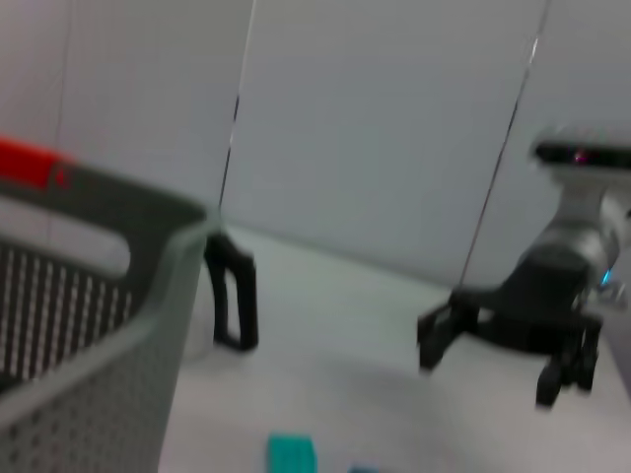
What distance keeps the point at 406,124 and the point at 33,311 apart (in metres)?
0.60

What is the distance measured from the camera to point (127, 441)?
11.41 inches

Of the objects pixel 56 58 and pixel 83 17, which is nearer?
pixel 56 58

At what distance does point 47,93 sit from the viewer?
0.53 m

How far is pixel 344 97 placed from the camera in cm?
86.9

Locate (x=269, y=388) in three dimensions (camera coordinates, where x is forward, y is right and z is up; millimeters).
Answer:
(526, -35, -130)

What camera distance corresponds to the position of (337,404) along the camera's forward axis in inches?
20.63

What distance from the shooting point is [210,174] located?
91.6 centimetres

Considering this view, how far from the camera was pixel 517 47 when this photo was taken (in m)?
0.80

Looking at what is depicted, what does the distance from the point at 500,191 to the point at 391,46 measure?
25.4 cm

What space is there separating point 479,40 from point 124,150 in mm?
493

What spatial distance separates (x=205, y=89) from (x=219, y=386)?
0.48 metres

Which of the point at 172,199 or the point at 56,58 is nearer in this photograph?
the point at 172,199

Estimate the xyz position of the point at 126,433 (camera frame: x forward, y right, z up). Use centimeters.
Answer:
(28.5, -8.6, -9.1)

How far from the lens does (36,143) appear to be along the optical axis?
0.54 meters

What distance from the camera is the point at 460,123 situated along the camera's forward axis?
84.2 centimetres

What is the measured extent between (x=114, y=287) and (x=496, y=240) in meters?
0.63

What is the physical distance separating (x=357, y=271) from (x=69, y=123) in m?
0.43

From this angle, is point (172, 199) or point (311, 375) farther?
point (311, 375)

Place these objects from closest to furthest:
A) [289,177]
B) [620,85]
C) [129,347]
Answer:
[129,347] < [620,85] < [289,177]

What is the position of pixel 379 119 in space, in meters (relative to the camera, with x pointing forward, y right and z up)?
(0.866, 0.100, 0.175)

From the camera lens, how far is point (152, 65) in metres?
0.77

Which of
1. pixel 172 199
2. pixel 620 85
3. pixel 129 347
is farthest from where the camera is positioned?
pixel 620 85
